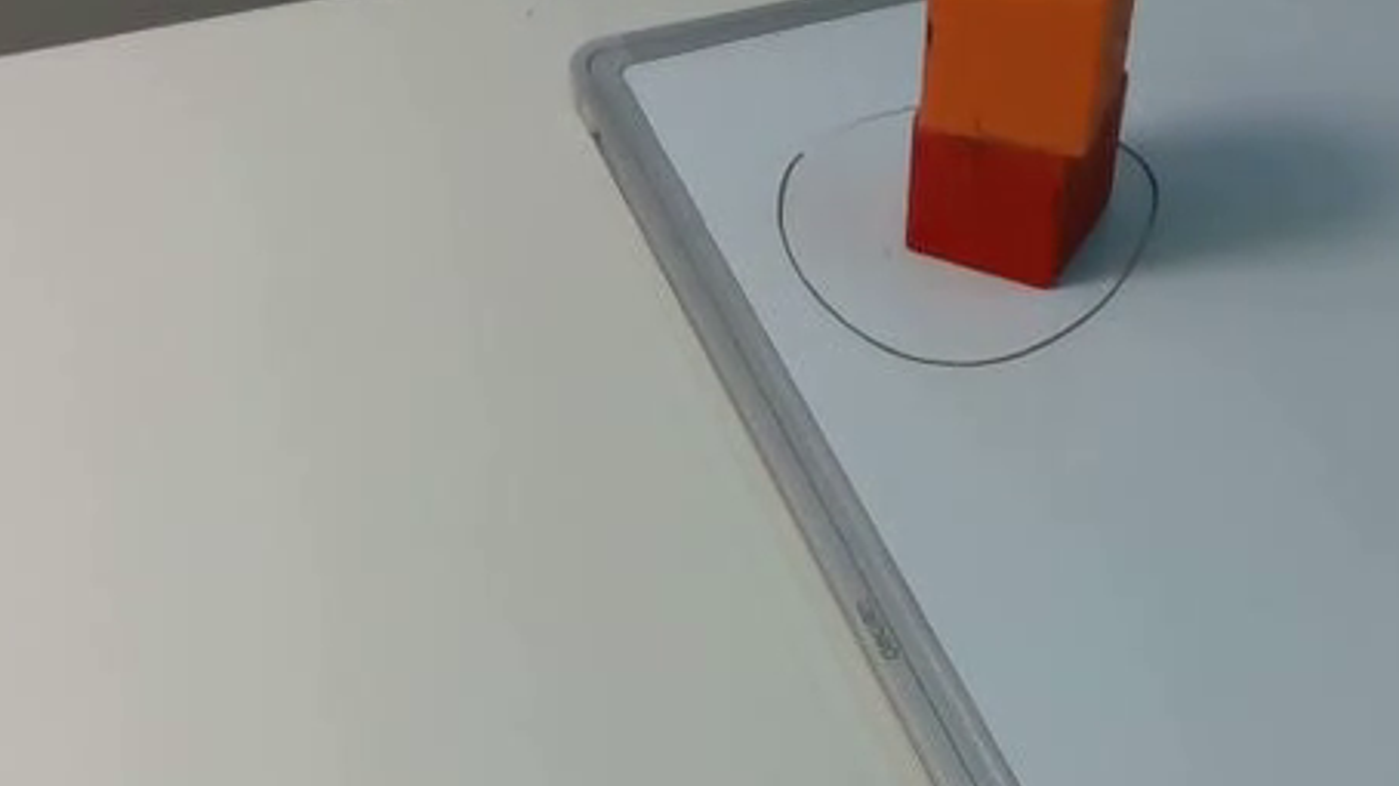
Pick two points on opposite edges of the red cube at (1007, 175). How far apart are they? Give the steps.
True size ≈ 6.7 cm
Edge pixels: (909, 166), (1111, 186)
Size in pixels = √((1111 - 909)² + (186 - 166)²) = 203 px
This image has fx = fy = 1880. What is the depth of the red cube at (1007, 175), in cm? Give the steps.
Distance from the camera = focal length × true size / size in pixels = 1880 × 6.7 / 203 = 62.0 cm
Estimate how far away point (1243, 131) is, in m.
0.647
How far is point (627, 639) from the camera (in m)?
0.511
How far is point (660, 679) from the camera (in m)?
0.502
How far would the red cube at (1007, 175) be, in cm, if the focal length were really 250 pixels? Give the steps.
Distance from the camera = focal length × true size / size in pixels = 250 × 6.7 / 203 = 8.3 cm
